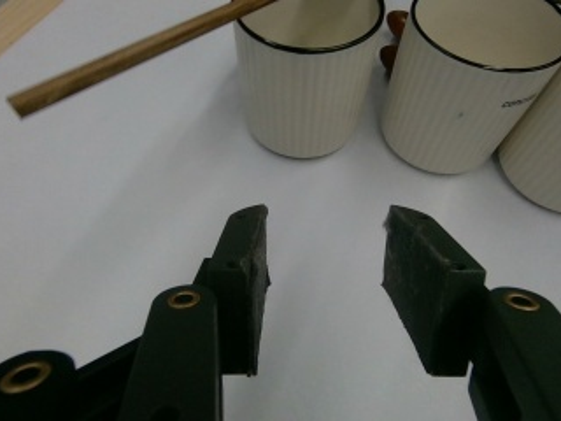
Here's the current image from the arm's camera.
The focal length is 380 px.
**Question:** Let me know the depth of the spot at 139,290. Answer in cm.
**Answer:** 23.4

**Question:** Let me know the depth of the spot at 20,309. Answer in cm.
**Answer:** 23.0

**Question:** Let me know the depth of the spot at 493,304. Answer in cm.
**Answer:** 6.9

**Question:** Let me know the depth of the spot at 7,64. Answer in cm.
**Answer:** 33.7

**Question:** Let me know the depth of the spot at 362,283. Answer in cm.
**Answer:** 23.3

